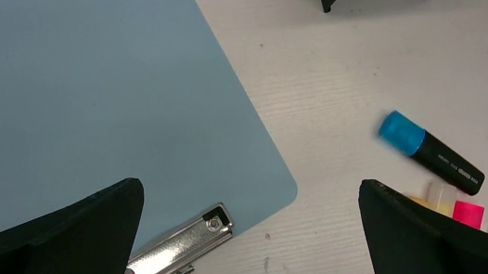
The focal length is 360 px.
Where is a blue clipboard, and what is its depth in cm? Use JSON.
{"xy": [77, 59], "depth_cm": 26.8}
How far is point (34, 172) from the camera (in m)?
0.259
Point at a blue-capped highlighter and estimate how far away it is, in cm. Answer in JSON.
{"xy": [429, 153], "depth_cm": 30.0}
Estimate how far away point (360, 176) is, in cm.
30.5
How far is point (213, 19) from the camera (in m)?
0.289
